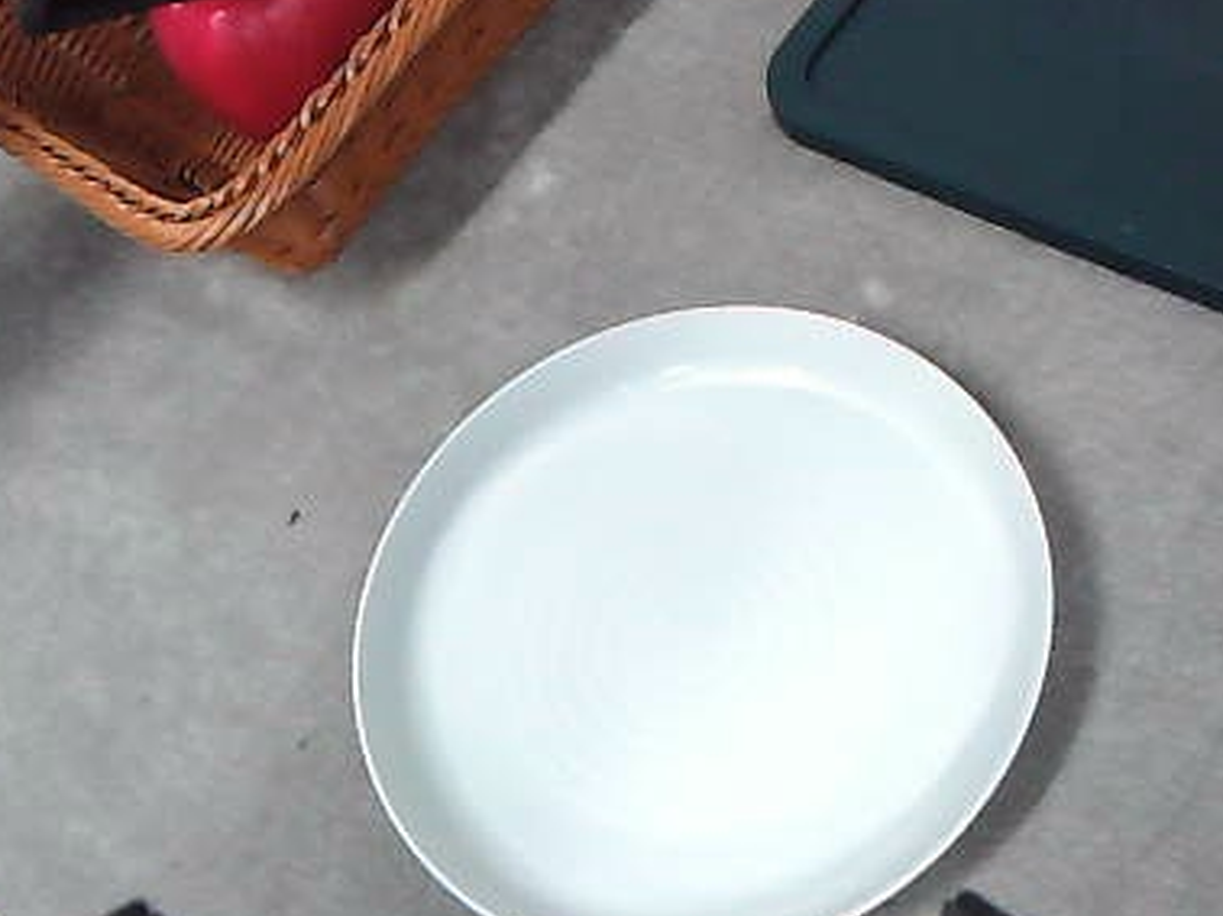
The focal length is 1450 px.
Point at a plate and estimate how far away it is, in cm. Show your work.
Position in the image: (700, 645)
Opposite edges: (357, 637), (1049, 637)
Span in the image = 1049 - 357 = 692 px
Actual span ≈ 18.4 cm
Distance = focal length · actual span / span in the image = 1450 · 18.4 / 692 = 38.6 cm
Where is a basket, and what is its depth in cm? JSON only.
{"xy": [82, 105], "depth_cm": 56.0}
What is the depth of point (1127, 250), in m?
0.389
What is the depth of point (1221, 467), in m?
0.363
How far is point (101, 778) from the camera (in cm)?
44.2
